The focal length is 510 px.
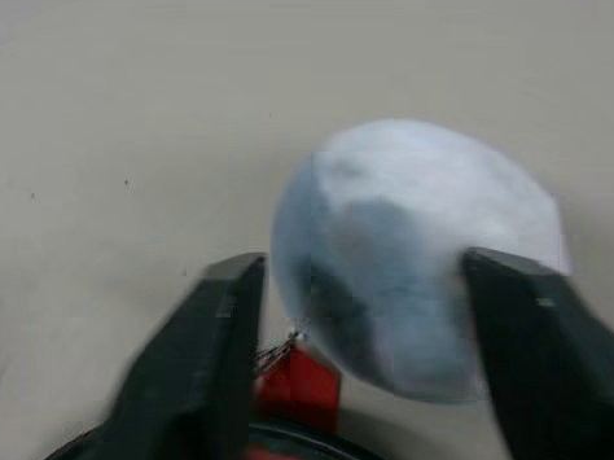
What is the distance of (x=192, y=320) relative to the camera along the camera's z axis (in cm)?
7.3

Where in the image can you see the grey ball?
[416,252]

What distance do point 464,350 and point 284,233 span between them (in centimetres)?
4.7

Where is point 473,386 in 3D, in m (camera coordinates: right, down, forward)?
(0.034, 0.032, 0.105)

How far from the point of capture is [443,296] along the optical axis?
0.328ft

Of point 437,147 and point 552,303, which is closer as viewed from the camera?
point 552,303

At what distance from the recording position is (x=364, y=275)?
103mm

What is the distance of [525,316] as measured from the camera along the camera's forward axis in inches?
3.03

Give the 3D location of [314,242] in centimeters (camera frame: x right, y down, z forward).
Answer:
(0.2, 0.3, 10.9)

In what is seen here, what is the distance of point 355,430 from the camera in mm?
160

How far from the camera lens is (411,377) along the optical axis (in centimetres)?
10.7

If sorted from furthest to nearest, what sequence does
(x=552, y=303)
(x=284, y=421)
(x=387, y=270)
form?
(x=284, y=421) → (x=387, y=270) → (x=552, y=303)

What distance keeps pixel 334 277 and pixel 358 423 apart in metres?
0.07

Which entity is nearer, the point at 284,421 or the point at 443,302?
the point at 443,302

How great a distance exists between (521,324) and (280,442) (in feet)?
0.29

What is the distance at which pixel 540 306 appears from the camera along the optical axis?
0.241 feet

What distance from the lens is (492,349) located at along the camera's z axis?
0.09 metres

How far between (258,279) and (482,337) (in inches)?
1.66
